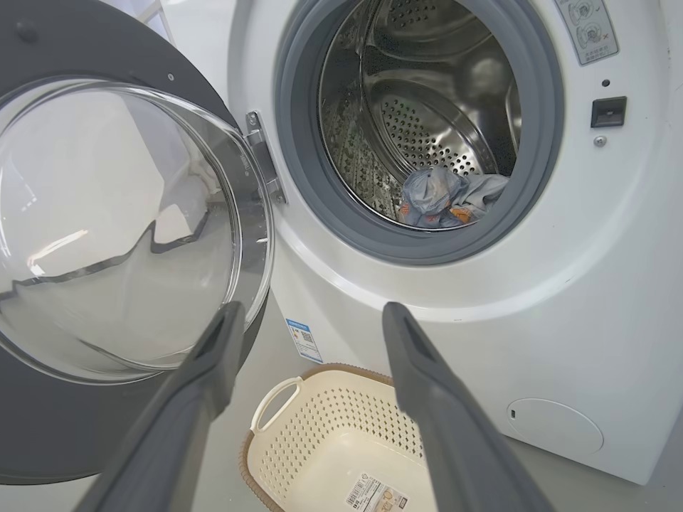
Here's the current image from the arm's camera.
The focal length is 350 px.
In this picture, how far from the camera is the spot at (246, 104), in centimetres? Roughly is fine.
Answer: 46 centimetres.
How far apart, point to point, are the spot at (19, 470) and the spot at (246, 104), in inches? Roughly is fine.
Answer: 17 inches.
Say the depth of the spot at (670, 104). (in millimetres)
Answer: 233 millimetres.
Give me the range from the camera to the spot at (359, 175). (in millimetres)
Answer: 643 millimetres.
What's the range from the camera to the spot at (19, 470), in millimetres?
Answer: 216 millimetres.
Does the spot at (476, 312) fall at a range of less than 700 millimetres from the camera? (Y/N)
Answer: Y.
